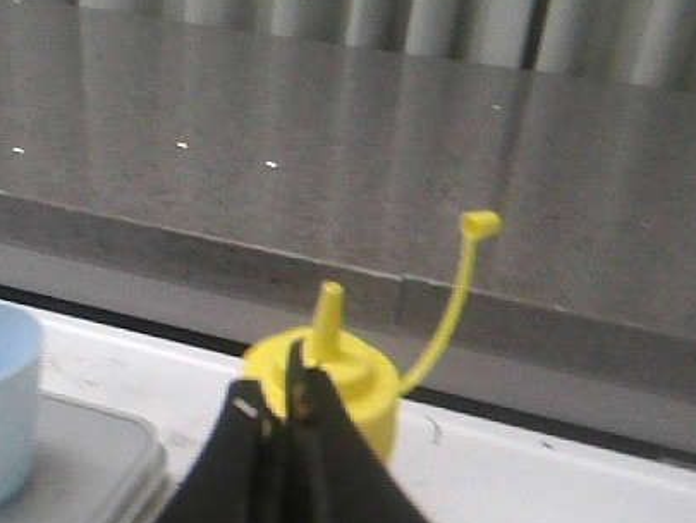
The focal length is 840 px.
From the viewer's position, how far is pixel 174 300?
2.022ft

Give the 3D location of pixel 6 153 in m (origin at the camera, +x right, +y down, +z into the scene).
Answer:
(-0.283, -0.088, 0.676)

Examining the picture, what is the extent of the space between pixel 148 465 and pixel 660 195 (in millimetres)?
488

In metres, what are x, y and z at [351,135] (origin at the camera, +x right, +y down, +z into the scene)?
(0.003, -0.119, 0.798)

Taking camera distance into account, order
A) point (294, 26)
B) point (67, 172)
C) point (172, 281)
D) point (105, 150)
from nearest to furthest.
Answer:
point (172, 281) → point (67, 172) → point (105, 150) → point (294, 26)

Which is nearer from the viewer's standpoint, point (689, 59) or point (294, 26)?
point (689, 59)

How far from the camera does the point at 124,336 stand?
62.7 centimetres

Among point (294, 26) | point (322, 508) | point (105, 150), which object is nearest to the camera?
point (322, 508)

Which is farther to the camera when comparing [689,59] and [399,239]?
[689,59]

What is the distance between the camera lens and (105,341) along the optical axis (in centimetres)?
61.8

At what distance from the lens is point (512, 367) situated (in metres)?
0.57

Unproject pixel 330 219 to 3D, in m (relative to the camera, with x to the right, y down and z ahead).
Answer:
(-0.013, -0.031, 0.620)

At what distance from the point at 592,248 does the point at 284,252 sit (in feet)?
0.73

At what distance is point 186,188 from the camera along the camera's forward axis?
64.7 centimetres

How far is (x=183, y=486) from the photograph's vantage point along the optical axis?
0.09 metres

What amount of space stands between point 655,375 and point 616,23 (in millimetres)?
675

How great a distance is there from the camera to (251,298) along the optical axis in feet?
1.93

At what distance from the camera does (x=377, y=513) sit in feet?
0.27

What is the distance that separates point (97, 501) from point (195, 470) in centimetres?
36.6

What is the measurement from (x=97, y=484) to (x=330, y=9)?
885 mm

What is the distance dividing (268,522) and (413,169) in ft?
2.16

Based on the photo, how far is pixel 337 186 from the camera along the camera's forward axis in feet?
2.23

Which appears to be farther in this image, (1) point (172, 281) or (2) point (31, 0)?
(2) point (31, 0)
